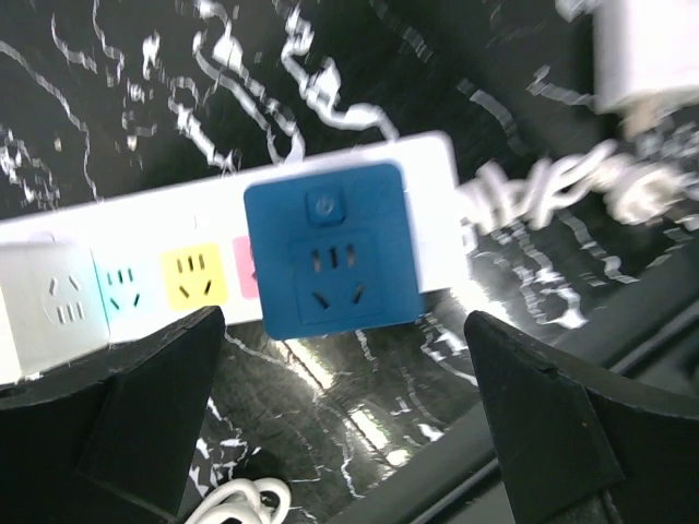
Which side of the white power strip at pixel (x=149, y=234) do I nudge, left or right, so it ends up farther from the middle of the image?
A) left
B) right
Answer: B
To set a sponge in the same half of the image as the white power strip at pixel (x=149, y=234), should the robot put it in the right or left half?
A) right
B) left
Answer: B
